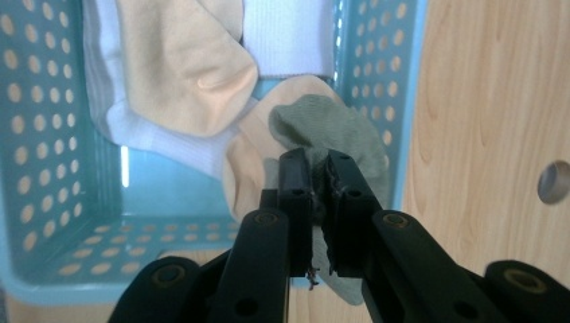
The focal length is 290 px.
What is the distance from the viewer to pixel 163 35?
18.2 cm

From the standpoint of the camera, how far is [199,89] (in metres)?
0.20

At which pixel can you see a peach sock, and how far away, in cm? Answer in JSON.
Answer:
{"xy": [182, 61], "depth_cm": 19.1}

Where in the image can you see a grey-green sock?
(336, 127)

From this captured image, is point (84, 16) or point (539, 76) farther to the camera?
point (539, 76)

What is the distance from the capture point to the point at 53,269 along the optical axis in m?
0.15

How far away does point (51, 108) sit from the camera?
0.16 m

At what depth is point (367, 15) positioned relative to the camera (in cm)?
20.1

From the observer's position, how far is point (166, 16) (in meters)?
0.18

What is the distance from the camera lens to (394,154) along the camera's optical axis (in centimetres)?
17.5

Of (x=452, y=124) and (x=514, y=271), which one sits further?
(x=452, y=124)

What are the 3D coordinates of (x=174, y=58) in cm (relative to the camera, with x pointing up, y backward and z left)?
(6.7, -18.9, 7.1)

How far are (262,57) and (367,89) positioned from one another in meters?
0.08

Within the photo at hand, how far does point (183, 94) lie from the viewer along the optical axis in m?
0.20

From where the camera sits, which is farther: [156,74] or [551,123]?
[551,123]

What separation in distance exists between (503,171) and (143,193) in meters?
0.33

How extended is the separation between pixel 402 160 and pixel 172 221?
0.17 m

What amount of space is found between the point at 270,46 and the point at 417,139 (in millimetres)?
153

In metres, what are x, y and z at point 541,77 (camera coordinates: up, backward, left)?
(0.081, -0.277, -0.246)
